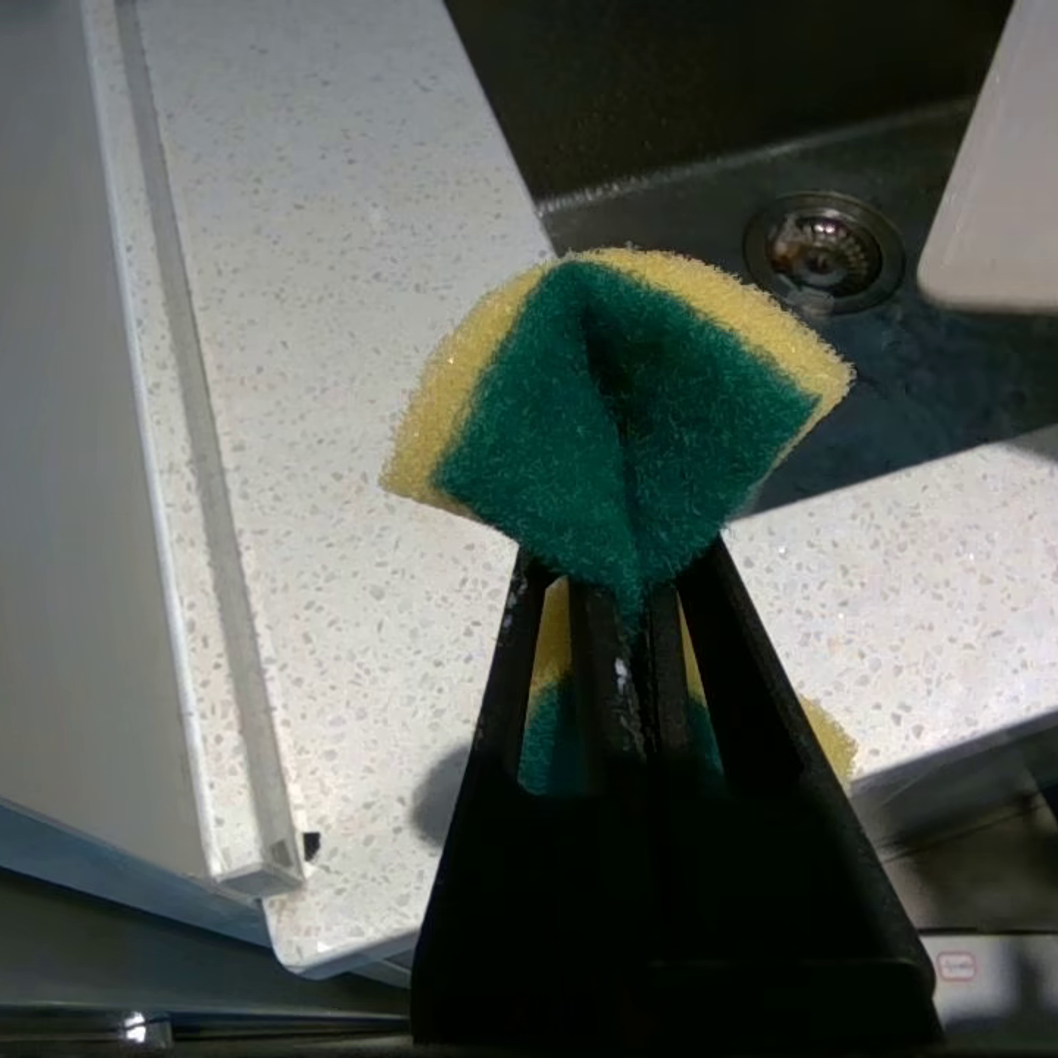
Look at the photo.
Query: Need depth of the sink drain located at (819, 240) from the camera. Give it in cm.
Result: About 71.5 centimeters.
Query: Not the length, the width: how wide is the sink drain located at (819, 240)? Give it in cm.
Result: About 11.6 centimeters.
